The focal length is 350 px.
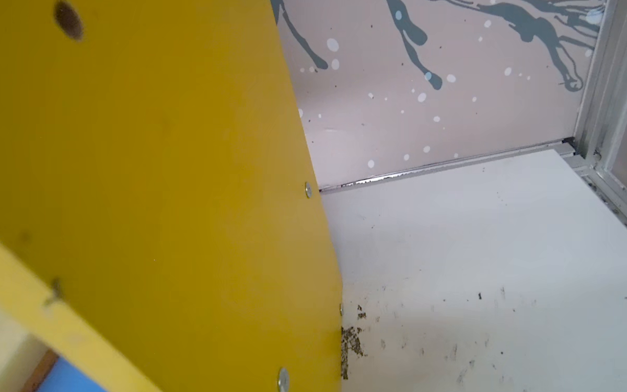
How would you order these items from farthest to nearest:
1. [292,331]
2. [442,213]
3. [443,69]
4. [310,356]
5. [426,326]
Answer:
[443,69]
[442,213]
[426,326]
[310,356]
[292,331]

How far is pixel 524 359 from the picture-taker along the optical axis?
250 millimetres

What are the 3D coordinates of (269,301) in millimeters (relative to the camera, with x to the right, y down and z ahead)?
(-18, 42, 147)

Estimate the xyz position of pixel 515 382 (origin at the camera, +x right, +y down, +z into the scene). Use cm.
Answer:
(15.2, 13.1, 24.0)

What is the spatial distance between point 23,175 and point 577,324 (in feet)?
1.124

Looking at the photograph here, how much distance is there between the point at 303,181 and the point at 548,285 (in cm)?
23.8

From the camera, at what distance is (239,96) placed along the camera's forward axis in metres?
0.147

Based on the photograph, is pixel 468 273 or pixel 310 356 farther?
pixel 468 273

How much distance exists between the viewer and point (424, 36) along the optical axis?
0.414 metres

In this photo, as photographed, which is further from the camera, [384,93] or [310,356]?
[384,93]

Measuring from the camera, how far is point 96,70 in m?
0.076

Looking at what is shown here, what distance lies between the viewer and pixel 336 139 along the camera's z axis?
48.9 cm

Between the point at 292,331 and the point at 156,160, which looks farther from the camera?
the point at 292,331

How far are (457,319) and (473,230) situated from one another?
0.107m

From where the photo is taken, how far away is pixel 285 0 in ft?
1.330

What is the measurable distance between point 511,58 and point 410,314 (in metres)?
0.315

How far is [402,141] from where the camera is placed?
484 mm

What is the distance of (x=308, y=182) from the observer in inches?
9.93

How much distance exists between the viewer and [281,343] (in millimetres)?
153

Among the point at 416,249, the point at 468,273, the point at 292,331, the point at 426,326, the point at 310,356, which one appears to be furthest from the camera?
the point at 416,249

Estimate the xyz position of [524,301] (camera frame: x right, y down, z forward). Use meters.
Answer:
(0.186, 0.086, 0.286)

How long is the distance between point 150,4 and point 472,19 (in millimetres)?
399

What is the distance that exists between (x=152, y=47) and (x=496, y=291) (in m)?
0.313
